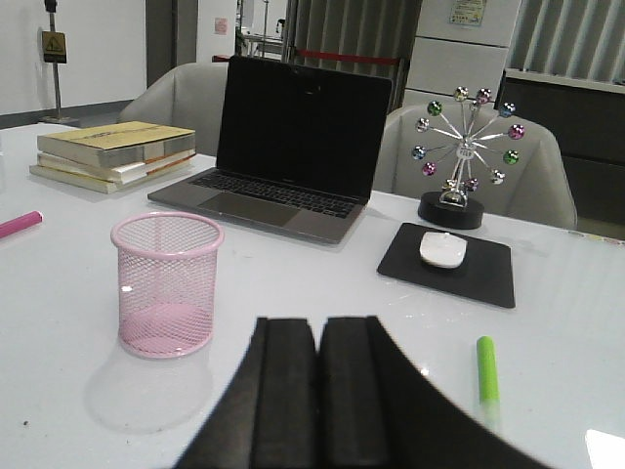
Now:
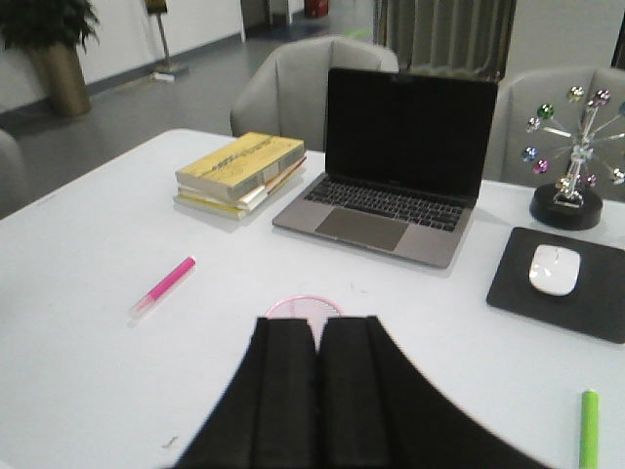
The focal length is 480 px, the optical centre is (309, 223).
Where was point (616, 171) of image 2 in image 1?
[496, 171]
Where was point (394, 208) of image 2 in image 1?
[286, 197]
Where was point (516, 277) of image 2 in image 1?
[406, 253]
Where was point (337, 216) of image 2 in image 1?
[224, 197]
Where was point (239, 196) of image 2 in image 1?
[112, 166]
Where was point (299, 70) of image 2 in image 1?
[198, 89]
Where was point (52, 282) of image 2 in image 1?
out of view
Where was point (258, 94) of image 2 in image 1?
[151, 105]
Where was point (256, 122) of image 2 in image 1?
hidden
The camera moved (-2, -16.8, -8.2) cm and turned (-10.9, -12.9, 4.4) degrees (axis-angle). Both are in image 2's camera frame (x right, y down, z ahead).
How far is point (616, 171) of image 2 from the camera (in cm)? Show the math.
Same point in image 1: (496, 171)
Lens distortion: small
Without the rotation = (496, 171) rotated by (10.9, 12.9, -4.4) degrees = (639, 40)
Shift in y = 40 - 171 = -131 px
Pixels from centre = 40 - 223 = -183 px
Depth = (focal length × move down - pixels from centre × move ahead) / shift = (480 × (-16.8) - (-183) × (-8.2)) / (-131) = (-8064 - 1500.6) / (-131) = -9564.6 / (-131) = 73.0 cm
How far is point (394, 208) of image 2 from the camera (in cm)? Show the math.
Same point in image 1: (286, 197)
Lens distortion: small
Without the rotation = (286, 197) rotated by (10.9, 12.9, -4.4) degrees = (390, 100)
Shift in y = 100 - 208 = -108 px
Pixels from centre = 100 - 223 = -123 px
Depth = (focal length × move down - pixels from centre × move ahead) / shift = (480 × (-16.8) - (-123) × (-8.2)) / (-108) = (-8064 - 1008.6) / (-108) = -9072.6 / (-108) = 84.0 cm
